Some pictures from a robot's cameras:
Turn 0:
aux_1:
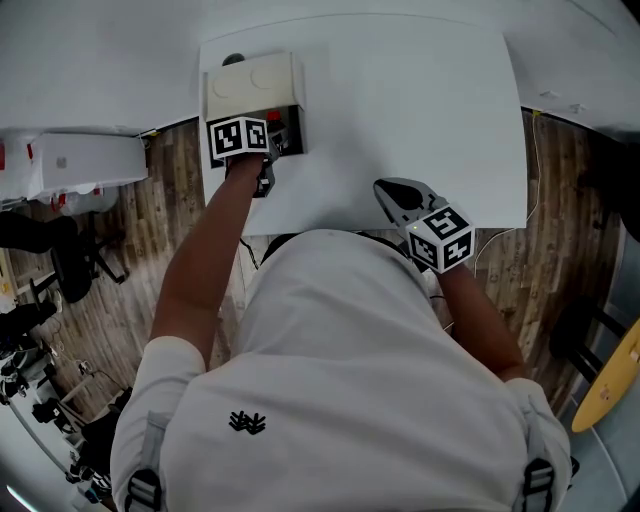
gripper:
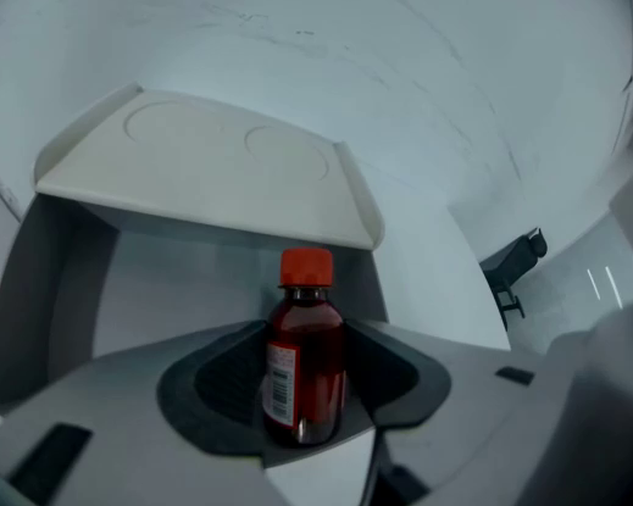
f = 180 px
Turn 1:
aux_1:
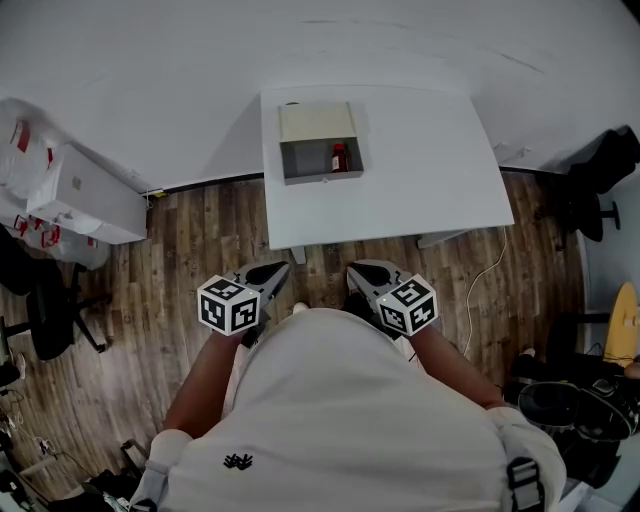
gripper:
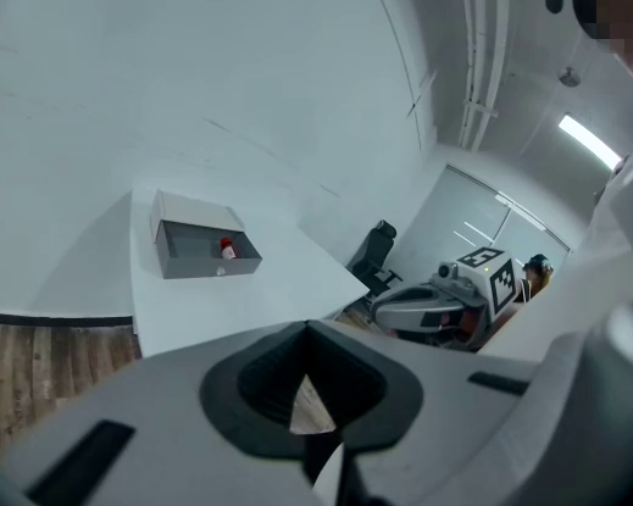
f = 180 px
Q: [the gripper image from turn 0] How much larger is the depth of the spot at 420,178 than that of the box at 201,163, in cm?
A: Roughly 35.2 cm.
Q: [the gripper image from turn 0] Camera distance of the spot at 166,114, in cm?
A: I'd say 8.8 cm.
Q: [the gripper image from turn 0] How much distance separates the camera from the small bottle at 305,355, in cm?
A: Estimated at 10.0 cm.
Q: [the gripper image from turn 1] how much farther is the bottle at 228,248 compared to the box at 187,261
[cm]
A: 13.3 cm behind.
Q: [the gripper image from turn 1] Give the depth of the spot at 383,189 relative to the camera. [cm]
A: 171.2 cm, roughly.
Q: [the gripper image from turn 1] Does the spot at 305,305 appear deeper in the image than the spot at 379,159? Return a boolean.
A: false
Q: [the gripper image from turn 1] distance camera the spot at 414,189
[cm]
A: Close to 236.2 cm.
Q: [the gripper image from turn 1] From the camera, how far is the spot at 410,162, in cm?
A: The depth is 181.8 cm.
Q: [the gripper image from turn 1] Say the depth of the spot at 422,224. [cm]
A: Estimated at 236.3 cm.
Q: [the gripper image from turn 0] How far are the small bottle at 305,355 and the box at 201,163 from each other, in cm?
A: About 12.7 cm apart.
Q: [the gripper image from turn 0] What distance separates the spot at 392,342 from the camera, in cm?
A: Maybe 8.2 cm.
